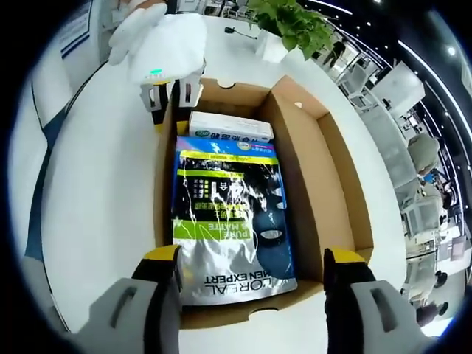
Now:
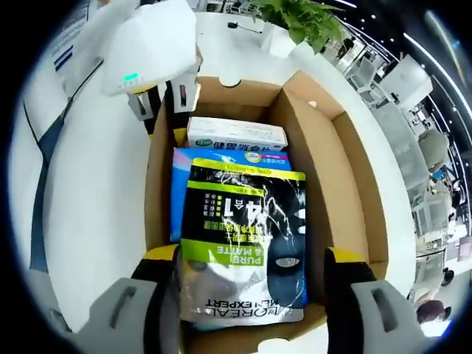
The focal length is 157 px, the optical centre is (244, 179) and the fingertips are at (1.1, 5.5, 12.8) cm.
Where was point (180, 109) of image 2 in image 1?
[184, 104]
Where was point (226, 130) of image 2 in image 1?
[221, 124]
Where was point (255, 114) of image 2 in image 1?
[247, 112]
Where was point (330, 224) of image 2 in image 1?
[312, 210]
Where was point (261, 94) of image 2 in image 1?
[252, 95]
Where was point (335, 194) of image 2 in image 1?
[317, 183]
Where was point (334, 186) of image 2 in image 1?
[317, 177]
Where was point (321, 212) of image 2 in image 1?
[304, 200]
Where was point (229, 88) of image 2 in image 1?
[225, 89]
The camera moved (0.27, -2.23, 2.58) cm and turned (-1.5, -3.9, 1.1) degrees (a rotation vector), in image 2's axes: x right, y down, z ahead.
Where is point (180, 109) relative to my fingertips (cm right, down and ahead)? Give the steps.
Same point in image 1: (184, 104)
Lens distortion: too large to triangulate
Estimated depth ~ 15.3 cm
Right of the camera ~ -7.3 cm
Down from the camera ~ -7.9 cm
From the fingertips = (right, down, depth) - fingertips = (-7.3, -7.9, 15.3) - (1.1, 5.5, 12.8) = (-8.4, -13.4, 2.5) cm
Is that point where the fingertips would close? no
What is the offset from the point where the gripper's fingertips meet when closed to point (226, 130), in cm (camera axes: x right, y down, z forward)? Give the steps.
Same point in image 1: (221, 124)
Lens distortion: too large to triangulate
Estimated depth ~ 17.1 cm
Right of the camera ~ -2.1 cm
Down from the camera ~ -5.5 cm
From the fingertips = (right, down, depth) - fingertips = (-2.1, -5.5, 17.1) - (1.1, 5.5, 12.8) = (-3.2, -11.0, 4.3) cm
Is that point where the fingertips would close? no
